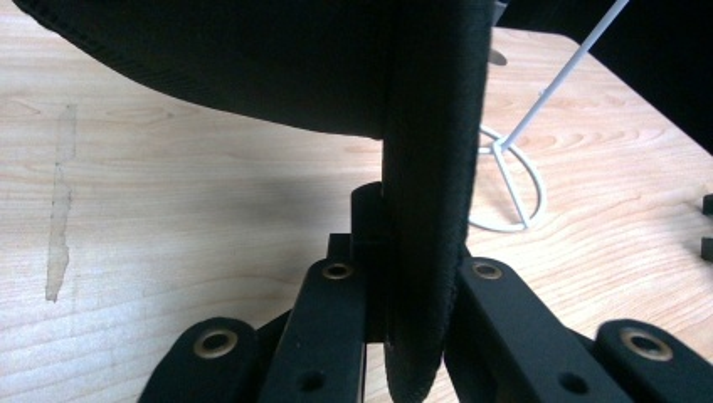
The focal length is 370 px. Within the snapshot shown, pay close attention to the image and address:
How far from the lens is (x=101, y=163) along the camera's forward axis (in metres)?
0.228

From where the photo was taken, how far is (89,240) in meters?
0.197

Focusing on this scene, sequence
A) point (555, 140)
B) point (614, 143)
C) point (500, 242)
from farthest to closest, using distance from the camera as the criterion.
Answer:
point (614, 143), point (555, 140), point (500, 242)

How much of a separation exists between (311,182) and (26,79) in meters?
0.212

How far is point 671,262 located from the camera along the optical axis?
0.324 metres

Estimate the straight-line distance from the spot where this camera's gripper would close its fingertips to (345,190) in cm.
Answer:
16.0

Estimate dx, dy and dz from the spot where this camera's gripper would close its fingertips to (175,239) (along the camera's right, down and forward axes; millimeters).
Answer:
(-115, 16, 98)

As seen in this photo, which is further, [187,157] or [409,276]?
[187,157]

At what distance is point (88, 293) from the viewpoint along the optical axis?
0.593 ft

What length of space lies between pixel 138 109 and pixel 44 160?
0.069 meters

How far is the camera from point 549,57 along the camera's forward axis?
55.5cm

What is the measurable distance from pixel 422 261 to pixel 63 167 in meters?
0.246

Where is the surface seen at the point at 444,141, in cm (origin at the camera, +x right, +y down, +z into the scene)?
(1.3, -0.9, 5.4)

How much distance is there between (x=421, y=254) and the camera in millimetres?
66

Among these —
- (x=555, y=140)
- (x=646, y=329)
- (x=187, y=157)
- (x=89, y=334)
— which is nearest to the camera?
(x=646, y=329)

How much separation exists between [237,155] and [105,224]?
0.308 feet

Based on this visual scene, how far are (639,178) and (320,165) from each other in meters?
0.365

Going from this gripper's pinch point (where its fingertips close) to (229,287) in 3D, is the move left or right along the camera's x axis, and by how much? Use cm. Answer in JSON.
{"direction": "left", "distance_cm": 8.0}

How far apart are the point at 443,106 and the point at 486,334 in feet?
0.126

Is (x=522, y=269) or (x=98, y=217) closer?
(x=98, y=217)

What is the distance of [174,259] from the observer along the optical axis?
0.203 meters

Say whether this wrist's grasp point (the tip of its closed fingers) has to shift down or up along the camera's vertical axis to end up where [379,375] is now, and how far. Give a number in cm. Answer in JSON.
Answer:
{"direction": "down", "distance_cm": 8.7}

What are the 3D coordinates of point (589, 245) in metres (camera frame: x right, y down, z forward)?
(0.199, 0.038, 0.306)

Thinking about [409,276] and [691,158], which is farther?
[691,158]

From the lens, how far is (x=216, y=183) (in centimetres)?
24.2

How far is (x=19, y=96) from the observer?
0.242 metres

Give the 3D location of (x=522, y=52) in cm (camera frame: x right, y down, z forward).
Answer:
(24.9, -22.1, 53.8)
